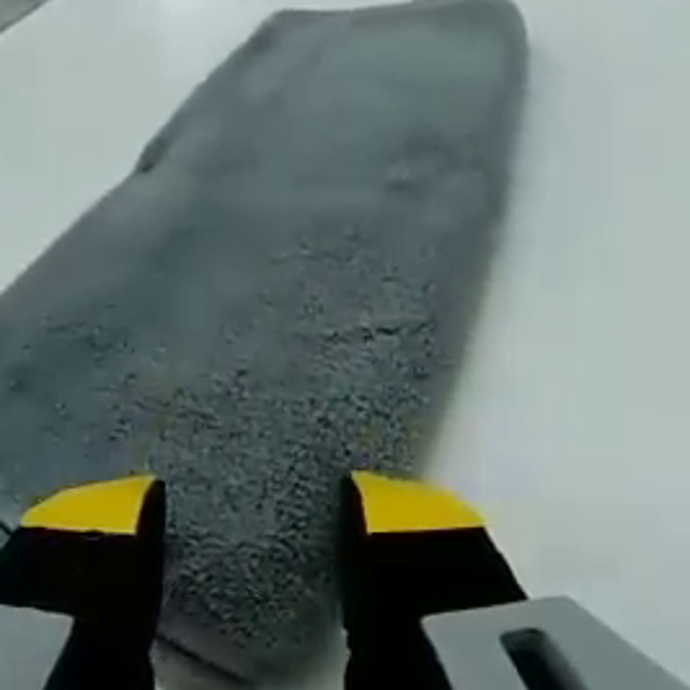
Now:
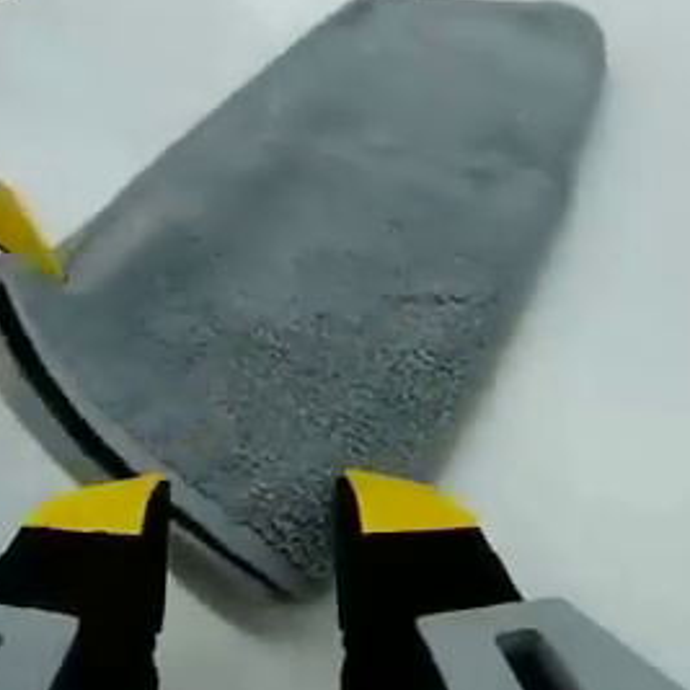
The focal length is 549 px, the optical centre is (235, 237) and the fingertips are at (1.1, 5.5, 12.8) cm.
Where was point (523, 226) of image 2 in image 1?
[455, 231]
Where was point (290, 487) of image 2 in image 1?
[222, 565]
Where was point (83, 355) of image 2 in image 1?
[8, 452]
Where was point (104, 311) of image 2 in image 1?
[23, 400]
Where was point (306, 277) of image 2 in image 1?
[225, 332]
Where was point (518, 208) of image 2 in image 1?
[447, 213]
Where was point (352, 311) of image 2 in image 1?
[275, 361]
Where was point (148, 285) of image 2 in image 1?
[65, 365]
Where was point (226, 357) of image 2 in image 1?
[148, 432]
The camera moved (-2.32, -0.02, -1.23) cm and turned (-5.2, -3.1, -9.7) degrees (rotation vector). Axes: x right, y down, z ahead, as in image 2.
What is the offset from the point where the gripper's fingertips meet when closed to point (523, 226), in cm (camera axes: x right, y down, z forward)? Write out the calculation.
In image 1: (455, 231)
Lens distortion: too large to triangulate
Depth by eye ≈ 19.1 cm
Right of the camera ≈ 11.1 cm
Down from the camera ≈ -0.4 cm
Offset = (right, down, depth) - fingertips = (11.1, -0.4, 19.1) - (1.1, 5.5, 12.8) = (10.0, -5.9, 6.3) cm
Between the fingers? no
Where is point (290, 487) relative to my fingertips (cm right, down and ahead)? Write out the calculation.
In image 1: (222, 565)
Lens distortion: too large to triangulate
Depth by eye ≈ 13.6 cm
Right of the camera ≈ 1.5 cm
Down from the camera ≈ 6.7 cm
Offset = (right, down, depth) - fingertips = (1.5, 6.7, 13.6) - (1.1, 5.5, 12.8) = (0.4, 1.2, 0.8) cm
Between the fingers? maybe
